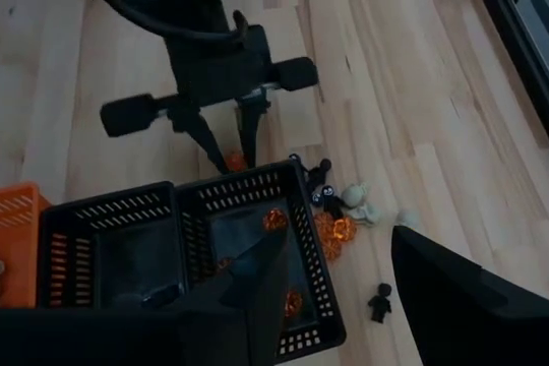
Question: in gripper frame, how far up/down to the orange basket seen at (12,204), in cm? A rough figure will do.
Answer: down: 6 cm

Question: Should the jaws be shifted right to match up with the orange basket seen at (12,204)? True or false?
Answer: false

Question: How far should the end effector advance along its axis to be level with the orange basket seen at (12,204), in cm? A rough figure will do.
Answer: around 17 cm

